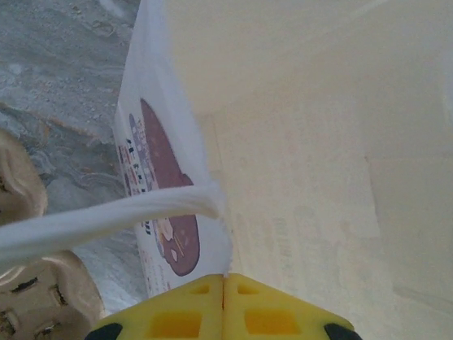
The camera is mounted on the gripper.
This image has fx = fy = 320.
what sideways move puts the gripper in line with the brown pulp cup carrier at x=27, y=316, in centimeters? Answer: 16.8 centimeters to the left
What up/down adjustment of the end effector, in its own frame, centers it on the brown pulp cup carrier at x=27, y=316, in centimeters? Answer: 15.9 centimeters down
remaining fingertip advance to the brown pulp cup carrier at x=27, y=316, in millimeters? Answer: 122 millimeters
